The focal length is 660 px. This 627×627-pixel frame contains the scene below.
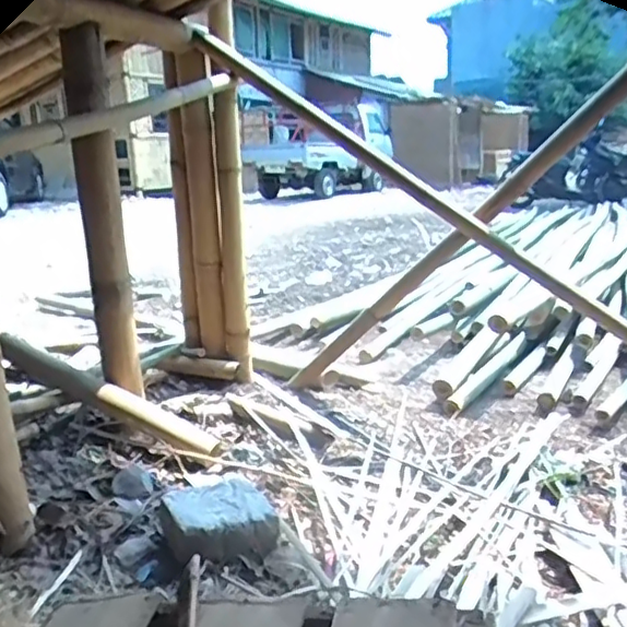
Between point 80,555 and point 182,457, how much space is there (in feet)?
1.243

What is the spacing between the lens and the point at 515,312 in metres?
2.840

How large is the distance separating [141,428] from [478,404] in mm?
1099

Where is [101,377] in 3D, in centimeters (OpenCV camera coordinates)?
(-57.2, 17.2, 178.0)

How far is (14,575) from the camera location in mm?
1200

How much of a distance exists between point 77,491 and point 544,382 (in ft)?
5.051

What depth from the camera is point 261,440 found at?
1787 mm

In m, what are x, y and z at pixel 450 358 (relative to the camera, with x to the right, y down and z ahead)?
(0.571, 0.189, 2.753)

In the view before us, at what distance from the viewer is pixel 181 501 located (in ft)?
4.351

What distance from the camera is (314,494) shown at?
149.3 centimetres

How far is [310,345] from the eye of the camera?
278.4 centimetres

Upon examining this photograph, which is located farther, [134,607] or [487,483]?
[487,483]

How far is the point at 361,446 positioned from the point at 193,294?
2.605 ft

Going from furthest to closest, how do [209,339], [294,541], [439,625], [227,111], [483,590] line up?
[209,339], [227,111], [294,541], [483,590], [439,625]

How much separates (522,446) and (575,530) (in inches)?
16.37

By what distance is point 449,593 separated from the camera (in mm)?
1132

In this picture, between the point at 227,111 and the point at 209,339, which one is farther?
the point at 209,339

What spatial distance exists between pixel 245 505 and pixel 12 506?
0.442 m

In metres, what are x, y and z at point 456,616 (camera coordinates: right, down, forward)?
(0.107, 0.227, 0.496)

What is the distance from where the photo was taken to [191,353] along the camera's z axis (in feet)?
7.208

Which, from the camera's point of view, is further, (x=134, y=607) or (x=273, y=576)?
(x=273, y=576)

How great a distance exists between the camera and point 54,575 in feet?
4.000

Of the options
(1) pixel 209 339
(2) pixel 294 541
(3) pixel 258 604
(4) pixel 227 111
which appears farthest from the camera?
(1) pixel 209 339
